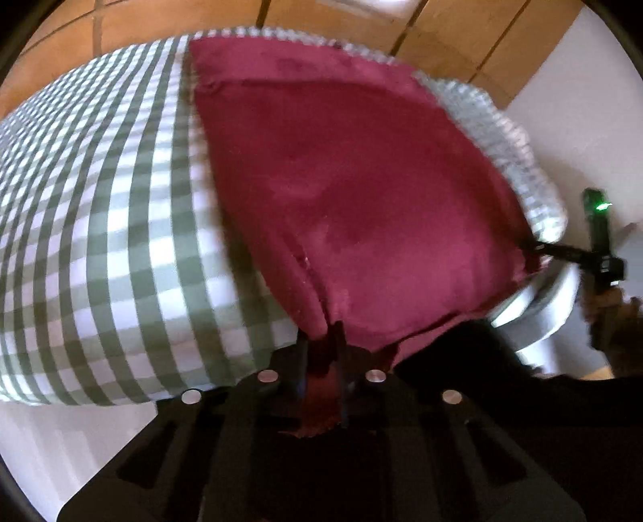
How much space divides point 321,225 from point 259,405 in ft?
0.330

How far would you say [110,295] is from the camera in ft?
0.308

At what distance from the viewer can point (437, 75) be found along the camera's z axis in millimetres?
580

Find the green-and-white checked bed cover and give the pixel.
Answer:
[100,224]

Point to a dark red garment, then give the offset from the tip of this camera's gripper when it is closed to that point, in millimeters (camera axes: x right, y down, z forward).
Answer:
(354,192), offset (23, -85, 27)

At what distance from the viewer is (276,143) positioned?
15.7cm

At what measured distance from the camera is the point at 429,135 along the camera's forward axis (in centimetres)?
24.4

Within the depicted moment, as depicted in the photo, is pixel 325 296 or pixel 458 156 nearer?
pixel 325 296

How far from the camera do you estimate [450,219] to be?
0.612 feet

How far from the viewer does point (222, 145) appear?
0.144 metres

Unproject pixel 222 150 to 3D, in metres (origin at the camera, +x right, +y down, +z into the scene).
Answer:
(-0.065, -0.080, 0.143)

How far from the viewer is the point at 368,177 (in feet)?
0.556

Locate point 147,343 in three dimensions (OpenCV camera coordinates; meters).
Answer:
(-0.085, 0.036, 0.096)

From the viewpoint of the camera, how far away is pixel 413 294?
5.92 inches

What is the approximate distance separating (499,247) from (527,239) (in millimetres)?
102

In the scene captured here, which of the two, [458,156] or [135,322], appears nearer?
[135,322]

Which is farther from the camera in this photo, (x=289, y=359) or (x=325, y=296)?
(x=325, y=296)

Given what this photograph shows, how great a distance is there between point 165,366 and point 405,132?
0.940 ft

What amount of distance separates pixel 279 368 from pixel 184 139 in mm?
182
